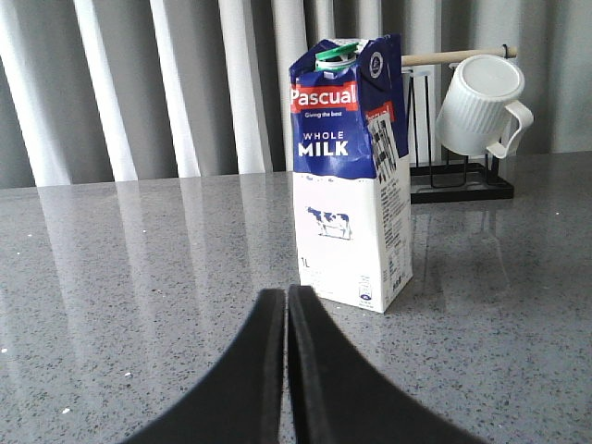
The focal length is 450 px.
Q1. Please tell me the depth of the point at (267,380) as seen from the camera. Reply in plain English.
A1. The depth is 7.3 cm.

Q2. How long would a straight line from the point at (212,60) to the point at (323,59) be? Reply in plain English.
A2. Approximately 48.9 cm.

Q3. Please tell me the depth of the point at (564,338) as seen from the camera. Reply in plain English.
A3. Estimated at 30.2 cm.

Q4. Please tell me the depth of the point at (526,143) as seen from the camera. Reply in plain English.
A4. The depth is 76.5 cm.

